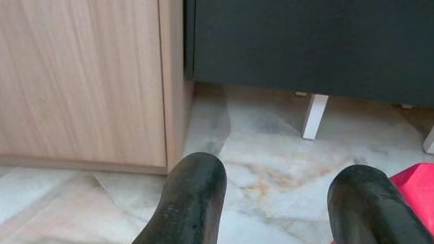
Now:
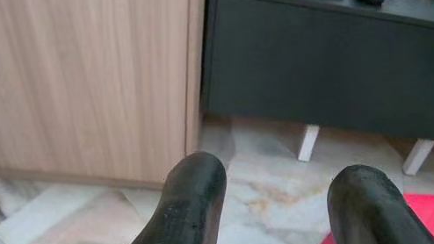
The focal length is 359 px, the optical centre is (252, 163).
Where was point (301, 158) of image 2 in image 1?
[307, 136]
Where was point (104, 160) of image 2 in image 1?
[67, 137]
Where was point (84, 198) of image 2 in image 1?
[49, 185]
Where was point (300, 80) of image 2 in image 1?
[304, 36]
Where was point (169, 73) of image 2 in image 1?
[136, 19]
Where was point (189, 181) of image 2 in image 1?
on the gripper
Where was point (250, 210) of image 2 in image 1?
[247, 195]
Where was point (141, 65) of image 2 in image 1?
[100, 8]
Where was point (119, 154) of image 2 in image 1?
[84, 129]
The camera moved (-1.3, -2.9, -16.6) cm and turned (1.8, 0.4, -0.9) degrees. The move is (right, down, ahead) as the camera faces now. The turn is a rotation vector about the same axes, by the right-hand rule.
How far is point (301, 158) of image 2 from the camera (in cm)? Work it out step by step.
Same point in image 1: (307, 136)
Lens distortion: small
Corrected for the turn = (307, 136) rotated by (-1.8, -0.4, 0.9) degrees = (305, 148)
Disparity in y = 148 - 158 = -10 px
Pixels from centre = 148 - 163 = -15 px
Depth = (focal length * move down - pixels from centre * move ahead) / disparity = (359 * (-2.9) - (-15) * (-16.6)) / (-10) = (-1041.1 - 249) / (-10) = -1290.1 / (-10) = 129.0 cm
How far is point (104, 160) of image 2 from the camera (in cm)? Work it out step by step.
Same point in image 1: (67, 137)
Lens distortion: small
Corrected for the turn = (67, 137) rotated by (-1.8, -0.4, 0.9) degrees = (65, 145)
Disparity in x = 65 - 104 = -39 px
Pixels from centre = 65 - 252 = -187 px
Depth = (focal length * move right - pixels from centre * move ahead) / disparity = (359 * (-1.3) - (-187) * (-16.6)) / (-39) = (-466.7 - 3104.2) / (-39) = -3570.9 / (-39) = 91.6 cm
